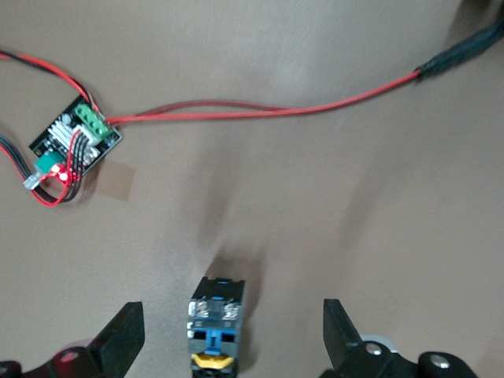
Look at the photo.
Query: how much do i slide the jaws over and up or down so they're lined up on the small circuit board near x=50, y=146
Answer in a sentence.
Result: Shift 117 millimetres to the left and 89 millimetres up.
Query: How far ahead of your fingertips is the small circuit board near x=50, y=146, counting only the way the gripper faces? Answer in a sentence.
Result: The small circuit board near x=50, y=146 is 32 millimetres ahead.
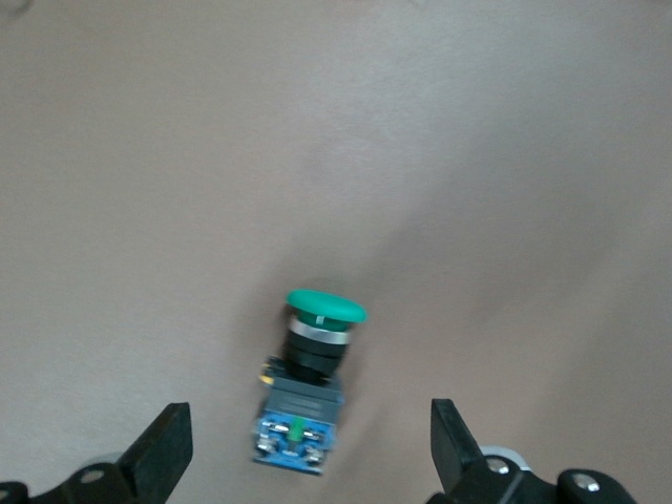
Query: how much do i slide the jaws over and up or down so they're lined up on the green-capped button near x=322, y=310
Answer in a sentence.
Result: Shift 3 millimetres to the right and 37 millimetres up.
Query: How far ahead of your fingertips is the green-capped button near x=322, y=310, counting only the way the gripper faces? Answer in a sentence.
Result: The green-capped button near x=322, y=310 is 18 millimetres ahead.
